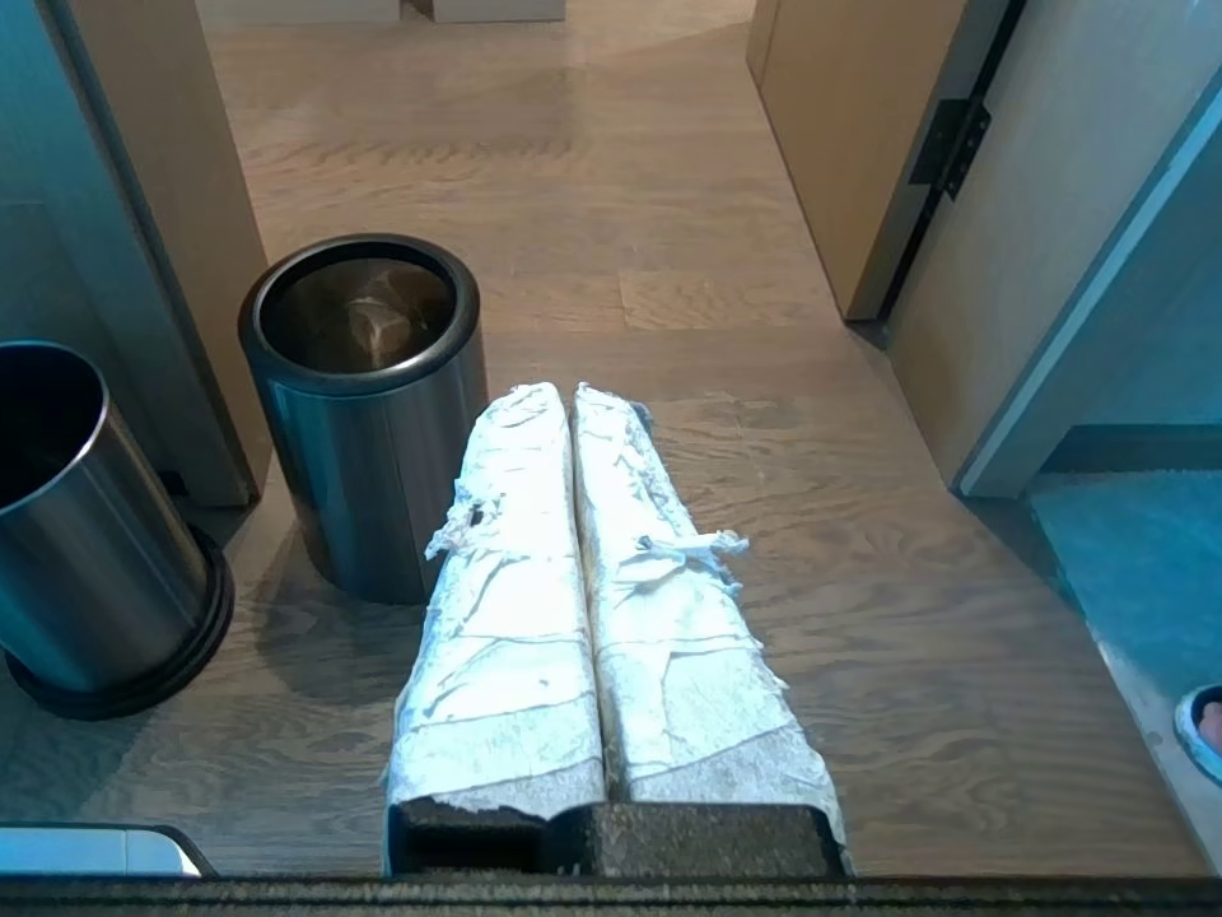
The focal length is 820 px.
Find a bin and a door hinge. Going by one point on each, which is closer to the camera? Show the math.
Bin: at (363, 345), depth ≈ 78.3 cm
Door hinge: at (962, 119), depth ≈ 90.1 cm
Compare the depths: 78.3 < 90.1
Answer: bin
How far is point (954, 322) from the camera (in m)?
0.929
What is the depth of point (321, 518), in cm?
79.1
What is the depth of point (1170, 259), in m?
0.682
